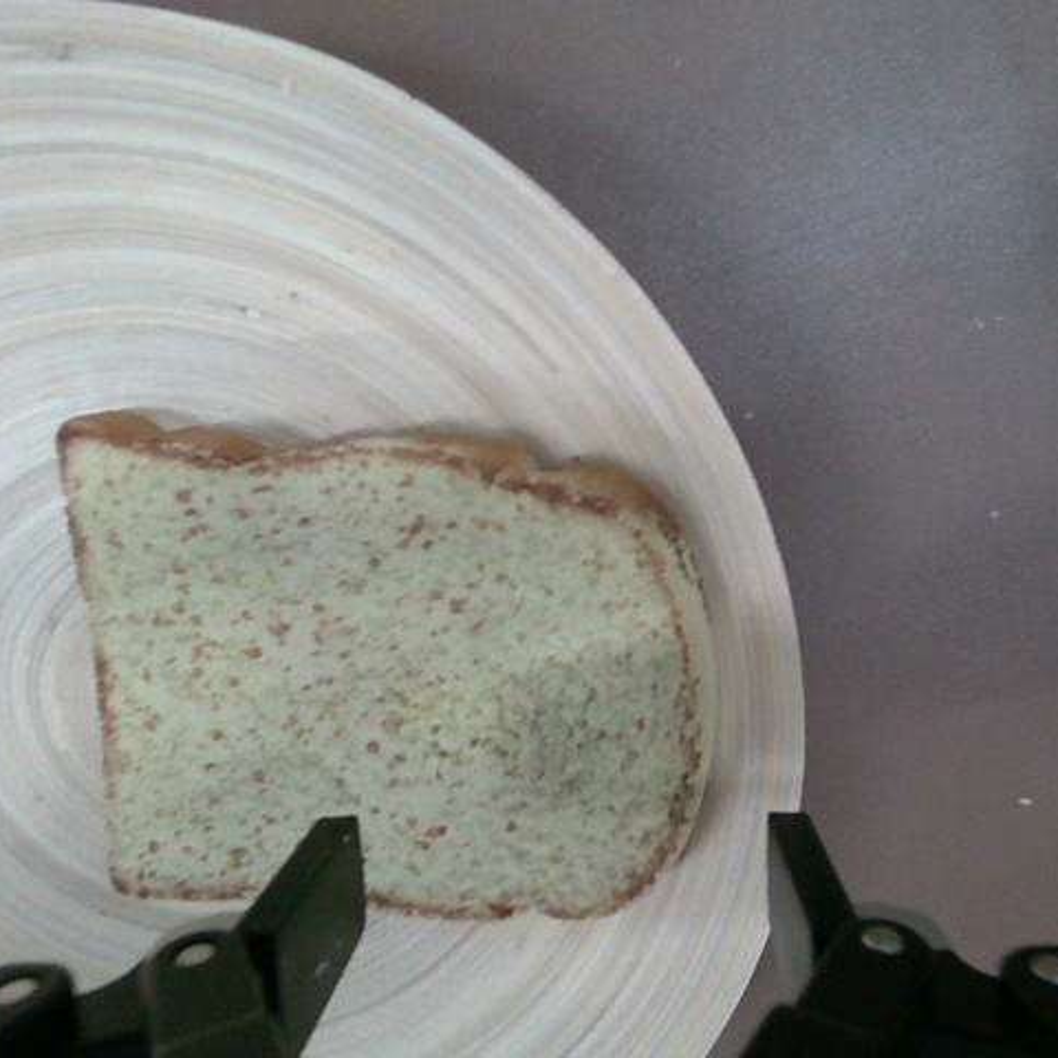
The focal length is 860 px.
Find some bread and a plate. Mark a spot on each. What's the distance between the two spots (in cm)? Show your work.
Bread: at (435, 638), depth ≈ 18.4 cm
Plate: at (190, 219), depth ≈ 17.6 cm
Difference across the image ≈ 10.1 cm
Depth difference = 18.4 - 17.6 = 0.8 cm
Straight-line distance = sqrt(difference across the image^2 + depth difference^2) = sqrt(10.1^2 + 0.8^2) = 10.1 cm
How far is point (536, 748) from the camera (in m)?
0.185
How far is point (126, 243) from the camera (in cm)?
18.0
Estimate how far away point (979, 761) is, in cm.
22.6
